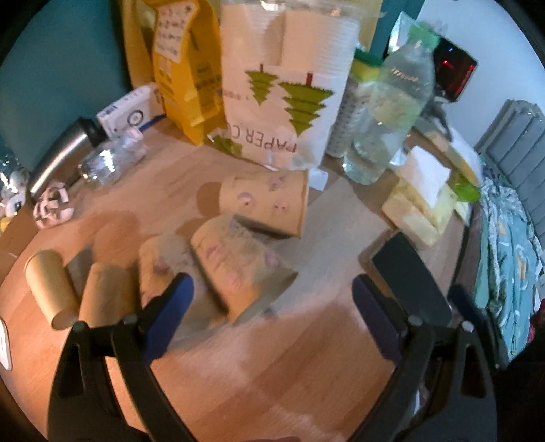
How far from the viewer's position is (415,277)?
0.214 m

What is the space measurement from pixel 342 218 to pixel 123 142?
318 millimetres

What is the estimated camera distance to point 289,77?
0.166 meters

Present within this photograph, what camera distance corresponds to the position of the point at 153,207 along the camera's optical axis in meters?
0.240

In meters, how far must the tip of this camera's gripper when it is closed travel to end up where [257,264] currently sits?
0.026

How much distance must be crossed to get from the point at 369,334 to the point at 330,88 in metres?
0.263

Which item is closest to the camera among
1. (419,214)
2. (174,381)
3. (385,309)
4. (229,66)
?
(385,309)

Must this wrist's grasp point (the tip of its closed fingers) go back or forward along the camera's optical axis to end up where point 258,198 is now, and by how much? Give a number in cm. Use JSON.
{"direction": "forward", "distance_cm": 6.2}

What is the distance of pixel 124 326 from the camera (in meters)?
0.061

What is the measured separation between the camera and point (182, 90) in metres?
0.217

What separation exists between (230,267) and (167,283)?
53 millimetres

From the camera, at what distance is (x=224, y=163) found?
284mm

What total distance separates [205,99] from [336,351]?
348mm

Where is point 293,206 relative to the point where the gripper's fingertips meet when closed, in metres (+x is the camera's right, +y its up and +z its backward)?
(0.020, 0.047, -0.056)

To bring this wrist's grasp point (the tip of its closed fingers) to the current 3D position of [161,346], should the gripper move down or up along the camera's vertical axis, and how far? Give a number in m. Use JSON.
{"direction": "down", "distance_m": 0.020}

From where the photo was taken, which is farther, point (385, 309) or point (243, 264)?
point (243, 264)

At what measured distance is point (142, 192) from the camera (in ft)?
0.815

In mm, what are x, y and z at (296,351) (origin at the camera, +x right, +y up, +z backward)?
(25, -131, -179)

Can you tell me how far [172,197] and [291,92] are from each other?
190mm

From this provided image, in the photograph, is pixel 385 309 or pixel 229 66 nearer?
pixel 385 309

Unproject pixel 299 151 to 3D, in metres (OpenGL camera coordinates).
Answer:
(0.033, 0.083, -0.239)

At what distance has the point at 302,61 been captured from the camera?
15.1 cm

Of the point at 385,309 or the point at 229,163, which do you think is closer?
the point at 385,309

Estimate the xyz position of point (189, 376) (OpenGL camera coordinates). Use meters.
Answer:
(-0.082, -0.156, -0.153)

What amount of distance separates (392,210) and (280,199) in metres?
0.166

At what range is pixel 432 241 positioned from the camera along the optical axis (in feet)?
0.709

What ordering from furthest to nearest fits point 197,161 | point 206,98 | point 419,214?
point 197,161 > point 206,98 > point 419,214
